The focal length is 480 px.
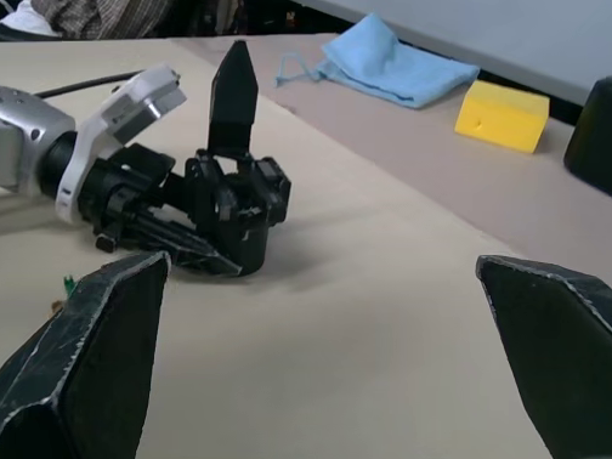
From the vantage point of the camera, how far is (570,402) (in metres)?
0.076

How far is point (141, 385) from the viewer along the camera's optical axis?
8.5 cm

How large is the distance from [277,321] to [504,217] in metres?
0.258

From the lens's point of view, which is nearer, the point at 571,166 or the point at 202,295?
the point at 202,295

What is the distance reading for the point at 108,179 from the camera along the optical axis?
280mm

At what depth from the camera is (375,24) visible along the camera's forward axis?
76.7 centimetres

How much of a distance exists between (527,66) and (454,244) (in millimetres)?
629

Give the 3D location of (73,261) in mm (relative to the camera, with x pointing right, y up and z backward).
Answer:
(-141, -19, -286)

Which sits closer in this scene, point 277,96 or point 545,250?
point 545,250

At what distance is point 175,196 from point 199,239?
0.136 feet

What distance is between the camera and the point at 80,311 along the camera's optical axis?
70mm

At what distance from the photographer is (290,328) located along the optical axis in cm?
26.6

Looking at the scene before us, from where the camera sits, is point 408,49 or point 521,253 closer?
point 521,253

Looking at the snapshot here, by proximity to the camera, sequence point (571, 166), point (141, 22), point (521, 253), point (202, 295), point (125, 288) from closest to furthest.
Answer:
point (125, 288) < point (202, 295) < point (521, 253) < point (571, 166) < point (141, 22)

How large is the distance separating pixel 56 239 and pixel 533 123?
0.520m

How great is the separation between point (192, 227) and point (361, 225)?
0.438 ft

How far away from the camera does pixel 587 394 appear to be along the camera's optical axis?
72mm

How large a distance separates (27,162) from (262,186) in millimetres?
154

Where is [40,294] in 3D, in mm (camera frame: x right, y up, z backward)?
(-147, -36, -260)

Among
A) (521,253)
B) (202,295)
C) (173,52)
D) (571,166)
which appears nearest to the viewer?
(202,295)

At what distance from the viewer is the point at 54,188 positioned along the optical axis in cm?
29.6

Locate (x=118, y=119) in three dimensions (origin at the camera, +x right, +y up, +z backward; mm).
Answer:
(-109, 64, -272)

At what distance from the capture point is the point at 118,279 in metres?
0.080
